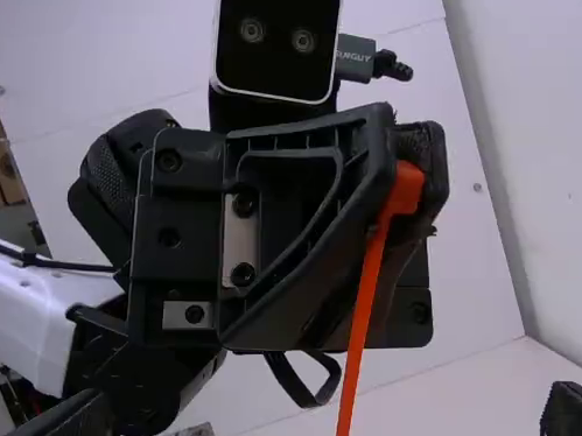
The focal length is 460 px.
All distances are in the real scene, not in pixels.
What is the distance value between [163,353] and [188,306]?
0.087 m

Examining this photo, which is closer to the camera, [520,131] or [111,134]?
[111,134]

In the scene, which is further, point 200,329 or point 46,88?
point 46,88

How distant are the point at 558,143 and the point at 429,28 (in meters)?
0.306

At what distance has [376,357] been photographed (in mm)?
812

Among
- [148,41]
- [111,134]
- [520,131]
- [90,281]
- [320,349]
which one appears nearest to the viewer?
[320,349]

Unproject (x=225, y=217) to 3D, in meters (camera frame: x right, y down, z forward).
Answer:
(-0.018, 0.000, 0.132)

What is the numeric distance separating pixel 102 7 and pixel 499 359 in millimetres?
895

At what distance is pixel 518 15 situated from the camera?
63.8cm

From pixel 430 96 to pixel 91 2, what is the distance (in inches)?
22.77

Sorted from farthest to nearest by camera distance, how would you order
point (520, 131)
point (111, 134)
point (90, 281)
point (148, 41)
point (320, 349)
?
1. point (148, 41)
2. point (520, 131)
3. point (90, 281)
4. point (111, 134)
5. point (320, 349)

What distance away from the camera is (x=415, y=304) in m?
0.150

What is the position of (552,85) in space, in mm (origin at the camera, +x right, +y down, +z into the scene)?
(356, -181, 605)

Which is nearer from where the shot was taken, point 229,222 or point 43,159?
point 229,222

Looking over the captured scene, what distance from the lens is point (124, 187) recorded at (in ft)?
0.713

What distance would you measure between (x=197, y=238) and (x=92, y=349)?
12.3 cm

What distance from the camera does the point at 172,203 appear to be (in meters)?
0.145

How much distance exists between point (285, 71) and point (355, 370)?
106 millimetres

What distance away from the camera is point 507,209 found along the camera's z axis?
810mm

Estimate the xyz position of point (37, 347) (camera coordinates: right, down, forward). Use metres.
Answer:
(-0.129, 0.067, 0.238)

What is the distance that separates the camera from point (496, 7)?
68.4 cm

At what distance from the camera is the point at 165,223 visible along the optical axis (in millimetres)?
144

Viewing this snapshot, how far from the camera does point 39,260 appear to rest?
0.279 metres
